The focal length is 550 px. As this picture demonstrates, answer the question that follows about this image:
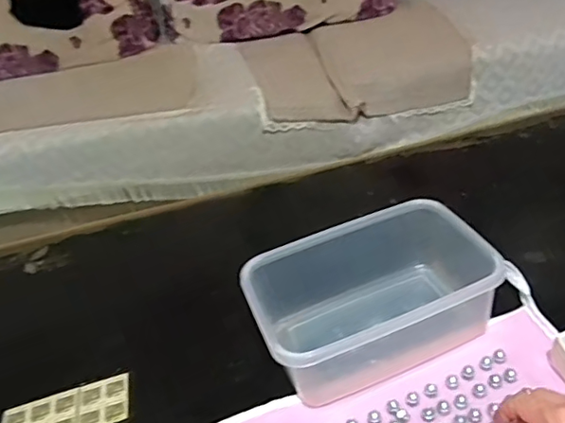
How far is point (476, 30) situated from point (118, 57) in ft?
3.251

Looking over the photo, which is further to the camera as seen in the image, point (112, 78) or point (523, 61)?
point (112, 78)

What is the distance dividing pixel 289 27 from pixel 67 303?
3.641 ft

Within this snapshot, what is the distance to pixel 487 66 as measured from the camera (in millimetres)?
1359

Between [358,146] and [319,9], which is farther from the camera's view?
[319,9]

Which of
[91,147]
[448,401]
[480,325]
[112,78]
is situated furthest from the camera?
[112,78]

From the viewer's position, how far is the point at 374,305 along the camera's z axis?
0.618 m

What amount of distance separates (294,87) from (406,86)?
28.1cm

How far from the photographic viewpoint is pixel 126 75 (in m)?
1.505

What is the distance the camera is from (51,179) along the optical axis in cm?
129.8

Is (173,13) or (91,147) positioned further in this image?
(173,13)

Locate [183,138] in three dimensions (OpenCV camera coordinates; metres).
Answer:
(-0.220, -0.165, 1.277)

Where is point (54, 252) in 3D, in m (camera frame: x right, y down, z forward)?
(-0.322, 0.059, 0.822)

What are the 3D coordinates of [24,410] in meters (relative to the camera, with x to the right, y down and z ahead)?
(-0.268, 0.209, 0.605)

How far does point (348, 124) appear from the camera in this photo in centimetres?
132.6

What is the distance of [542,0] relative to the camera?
1.474 metres

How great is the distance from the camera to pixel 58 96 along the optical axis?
4.751 ft

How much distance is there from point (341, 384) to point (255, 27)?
1306mm

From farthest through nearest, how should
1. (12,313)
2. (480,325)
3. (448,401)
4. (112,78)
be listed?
(112,78)
(12,313)
(480,325)
(448,401)

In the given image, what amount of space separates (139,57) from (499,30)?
0.991 meters

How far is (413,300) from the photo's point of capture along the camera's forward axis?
62.1 centimetres

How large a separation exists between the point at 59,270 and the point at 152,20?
111.6 cm

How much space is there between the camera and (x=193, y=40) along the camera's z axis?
5.417ft
